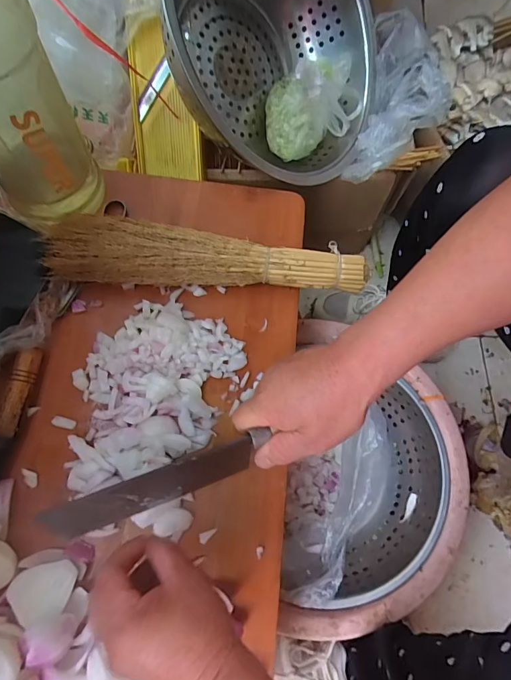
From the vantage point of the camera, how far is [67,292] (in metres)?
0.440

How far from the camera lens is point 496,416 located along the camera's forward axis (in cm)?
69.4

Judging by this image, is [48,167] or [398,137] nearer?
[48,167]

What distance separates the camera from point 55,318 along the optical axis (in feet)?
1.411

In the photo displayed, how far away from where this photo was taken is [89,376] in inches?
16.44

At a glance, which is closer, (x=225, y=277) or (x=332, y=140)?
(x=225, y=277)

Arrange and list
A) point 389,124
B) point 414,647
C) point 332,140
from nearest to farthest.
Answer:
point 414,647 < point 389,124 < point 332,140

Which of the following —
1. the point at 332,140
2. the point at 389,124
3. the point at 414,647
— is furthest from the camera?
the point at 332,140

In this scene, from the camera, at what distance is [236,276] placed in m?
0.443

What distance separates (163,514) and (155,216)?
1.158ft

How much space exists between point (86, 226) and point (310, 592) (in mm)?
488

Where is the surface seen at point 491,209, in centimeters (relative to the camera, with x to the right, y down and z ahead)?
(15.5, -8.6, 26.0)

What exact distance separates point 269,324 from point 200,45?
39.7 centimetres

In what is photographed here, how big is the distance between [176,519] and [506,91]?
2.453 ft

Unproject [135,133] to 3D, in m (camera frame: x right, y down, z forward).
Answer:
(-0.174, -0.299, 0.567)

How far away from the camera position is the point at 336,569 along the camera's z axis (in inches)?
18.37

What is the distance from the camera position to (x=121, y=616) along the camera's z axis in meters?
0.259

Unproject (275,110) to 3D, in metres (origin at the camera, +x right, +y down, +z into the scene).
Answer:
(0.030, -0.340, 0.583)

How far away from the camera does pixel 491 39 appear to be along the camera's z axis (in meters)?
0.655

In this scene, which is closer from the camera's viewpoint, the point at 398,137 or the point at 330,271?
the point at 330,271

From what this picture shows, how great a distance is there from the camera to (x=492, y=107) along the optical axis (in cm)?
58.5

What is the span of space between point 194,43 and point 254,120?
12.7cm

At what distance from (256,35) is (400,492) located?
704 millimetres
